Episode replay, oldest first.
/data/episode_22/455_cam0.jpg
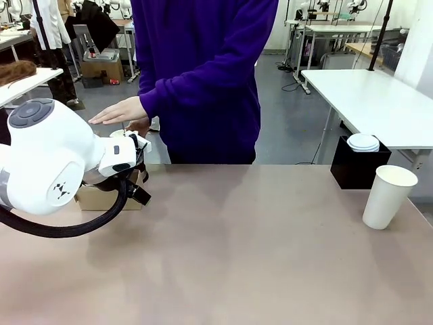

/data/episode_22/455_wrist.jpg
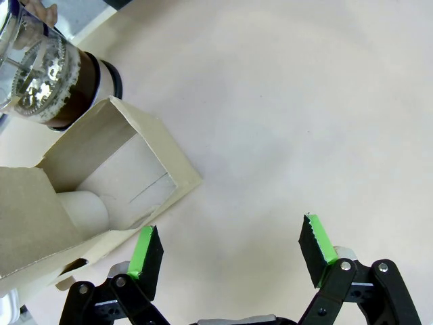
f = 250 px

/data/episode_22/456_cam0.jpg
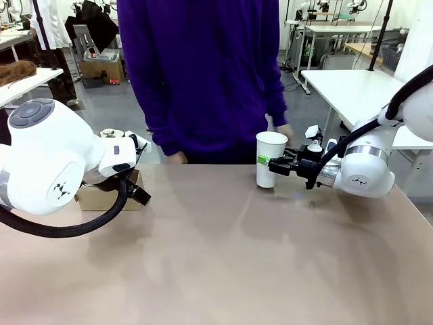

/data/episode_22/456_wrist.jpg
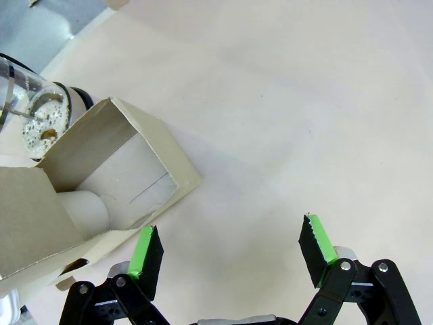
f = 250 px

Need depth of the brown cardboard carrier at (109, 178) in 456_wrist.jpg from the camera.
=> 265 millimeters.
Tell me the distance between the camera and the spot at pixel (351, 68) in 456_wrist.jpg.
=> 226 millimeters.
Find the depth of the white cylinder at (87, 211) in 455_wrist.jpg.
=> 225 millimeters.
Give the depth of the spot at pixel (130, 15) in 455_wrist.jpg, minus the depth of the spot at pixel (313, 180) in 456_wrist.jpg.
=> 40 millimeters.
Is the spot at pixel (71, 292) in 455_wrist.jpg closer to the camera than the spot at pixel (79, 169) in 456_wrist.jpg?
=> Yes.
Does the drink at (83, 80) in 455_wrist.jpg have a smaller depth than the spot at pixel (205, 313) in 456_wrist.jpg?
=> Yes.
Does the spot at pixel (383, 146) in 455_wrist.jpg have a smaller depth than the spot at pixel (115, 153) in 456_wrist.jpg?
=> Yes.
